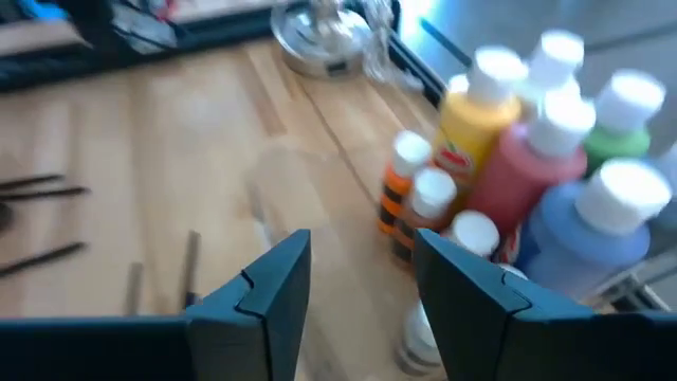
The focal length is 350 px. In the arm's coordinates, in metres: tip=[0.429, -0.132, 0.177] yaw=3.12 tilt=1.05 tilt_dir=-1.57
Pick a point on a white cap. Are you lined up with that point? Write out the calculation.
White cap: pixel (626, 194)
Where the gripper would land if it went straight down: (359, 372)
Gap right in the picture ~ 0.112 m
Gap up in the picture ~ 0.036 m
Picture right, in the arm's axes = (cos(yaw), sin(yaw)) = (cos(3.12), sin(3.12)) = (-1.000, 0.022)
Picture up, in the arm's axes = (-sin(yaw), cos(yaw)) = (-0.022, -1.000)
Move = gap right * picture right + gap up * picture up = 0.112 * (-1.000, 0.022) + 0.036 * (-0.022, -1.000) = (-0.113, -0.034) m
Goal = tip + move = (0.429, -0.132) + (-0.113, -0.034) = (0.316, -0.166) m
Distance to move = sqrt((-0.113)**2 + (-0.034)**2) = 0.118 m
Lined up (within 0.02 m)? 0.118 >= 0.02, so no
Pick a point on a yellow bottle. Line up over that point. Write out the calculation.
Yellow bottle: pixel (480, 110)
Where the gripper would land if it went straight down: (359, 372)
Gap right in the picture ~ 0.078 m
Gap up in the picture ~ 0.122 m
Picture right, in the arm's axes = (cos(yaw), sin(yaw)) = (cos(3.12), sin(3.12)) = (-1.000, 0.022)
Picture up, in the arm's axes = (-sin(yaw), cos(yaw)) = (-0.022, -1.000)
Move = gap right * picture right + gap up * picture up = 0.078 * (-1.000, 0.022) + 0.122 * (-0.022, -1.000) = (-0.081, -0.120) m
Goal = tip + move = (0.429, -0.132) + (-0.081, -0.120) = (0.348, -0.252) m
Distance to move = sqrt((-0.081)**2 + (-0.120)**2) = 0.145 m
Lined up before the move (within 0.02 m)? 0.145 >= 0.02, so no
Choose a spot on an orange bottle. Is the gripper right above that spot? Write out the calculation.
Orange bottle: pixel (413, 153)
Where the gripper would land if it went straight down: (359, 372)
Gap right in the picture ~ 0.040 m
Gap up in the picture ~ 0.121 m
Picture right, in the arm's axes = (cos(yaw), sin(yaw)) = (cos(3.12), sin(3.12)) = (-1.000, 0.022)
Picture up, in the arm's axes = (-sin(yaw), cos(yaw)) = (-0.022, -1.000)
Move = gap right * picture right + gap up * picture up = 0.040 * (-1.000, 0.022) + 0.121 * (-0.022, -1.000) = (-0.043, -0.120) m
Goal = tip + move = (0.429, -0.132) + (-0.043, -0.120) = (0.386, -0.252) m
Distance to move = sqrt((-0.043)**2 + (-0.120)**2) = 0.127 m
Lined up (within 0.02 m)? 0.127 >= 0.02, so no
